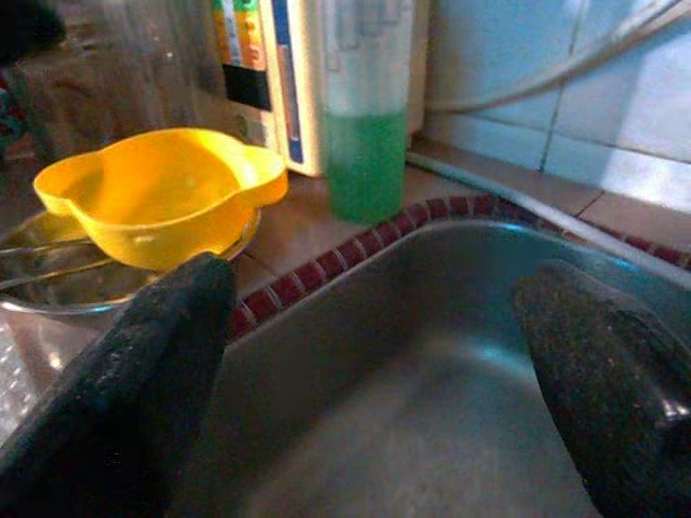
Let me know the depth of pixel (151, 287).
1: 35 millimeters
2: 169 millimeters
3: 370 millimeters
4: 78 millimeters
4: 78 millimeters
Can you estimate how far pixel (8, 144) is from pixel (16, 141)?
8 millimeters
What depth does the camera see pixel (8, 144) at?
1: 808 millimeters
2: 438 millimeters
2: 438 millimeters
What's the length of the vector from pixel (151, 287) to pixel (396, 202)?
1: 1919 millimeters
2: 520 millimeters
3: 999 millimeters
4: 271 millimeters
4: 271 millimeters
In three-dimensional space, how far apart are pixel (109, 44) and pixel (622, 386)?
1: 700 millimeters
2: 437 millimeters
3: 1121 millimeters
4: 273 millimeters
2: 437 millimeters
